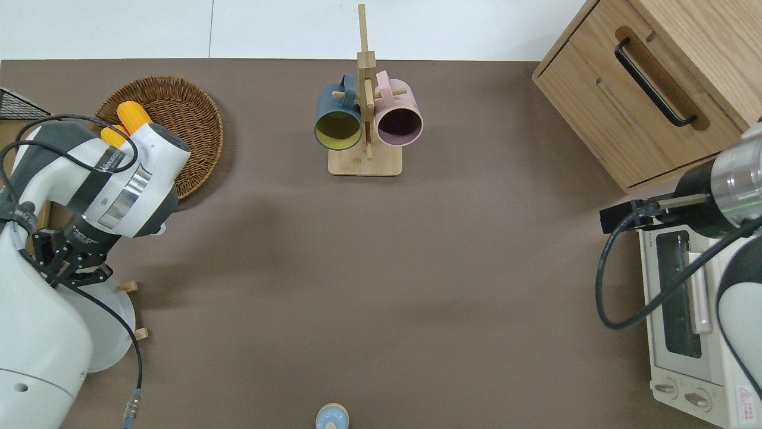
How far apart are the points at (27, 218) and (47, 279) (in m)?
0.309
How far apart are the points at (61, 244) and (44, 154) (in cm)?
25.4
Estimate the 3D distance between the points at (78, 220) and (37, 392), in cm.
33.6
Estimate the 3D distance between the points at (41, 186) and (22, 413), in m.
0.243
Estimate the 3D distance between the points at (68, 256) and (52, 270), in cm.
3.8
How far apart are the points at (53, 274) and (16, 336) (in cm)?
37.2
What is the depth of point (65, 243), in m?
0.661
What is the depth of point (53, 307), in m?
0.412
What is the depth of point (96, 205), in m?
0.518
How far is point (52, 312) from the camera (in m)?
0.408
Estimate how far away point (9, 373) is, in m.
0.365
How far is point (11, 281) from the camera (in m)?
0.401
